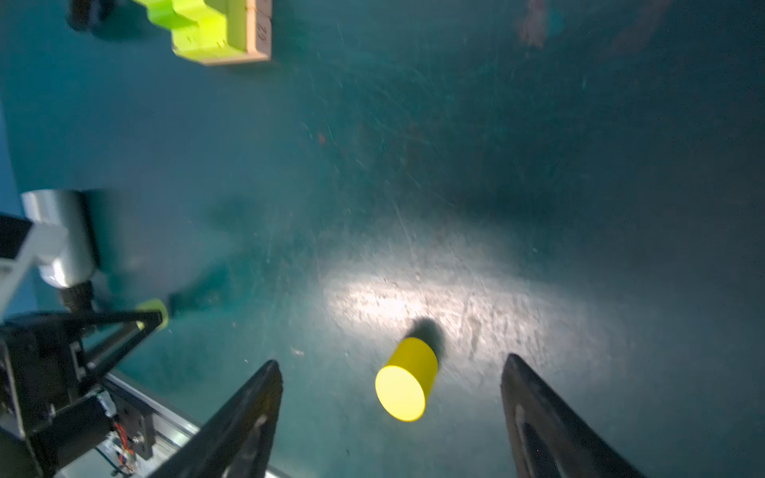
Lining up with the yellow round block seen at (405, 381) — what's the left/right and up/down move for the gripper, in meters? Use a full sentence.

Lining up the fingers on the yellow round block seen at (405, 381) means moving them 0.013 m to the right and 0.054 m down.

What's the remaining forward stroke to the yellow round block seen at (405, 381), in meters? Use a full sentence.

Moving straight along its axis, the tool tip reaches the level of the yellow round block seen at (405, 381) after 0.034 m.

